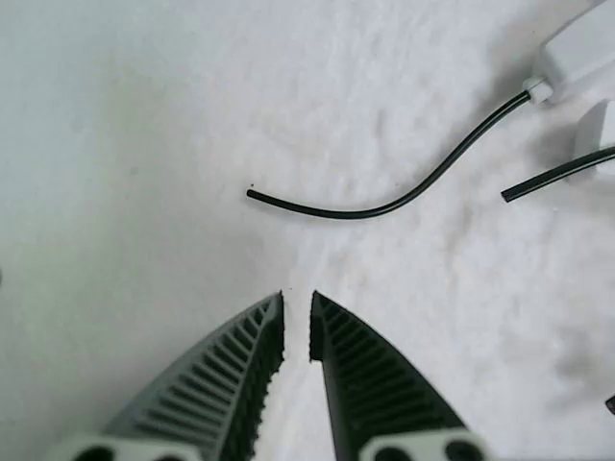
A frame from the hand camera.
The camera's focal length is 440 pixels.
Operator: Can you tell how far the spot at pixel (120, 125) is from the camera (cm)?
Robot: 17.8 centimeters.
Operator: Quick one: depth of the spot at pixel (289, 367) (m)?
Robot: 0.158 meters.
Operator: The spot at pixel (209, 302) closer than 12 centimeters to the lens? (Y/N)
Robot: N.
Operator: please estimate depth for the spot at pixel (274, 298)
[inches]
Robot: 5.1 inches.
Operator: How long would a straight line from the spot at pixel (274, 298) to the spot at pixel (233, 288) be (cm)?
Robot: 4.0 centimeters.
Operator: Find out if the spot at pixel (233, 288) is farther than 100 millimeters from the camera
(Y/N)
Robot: Y.
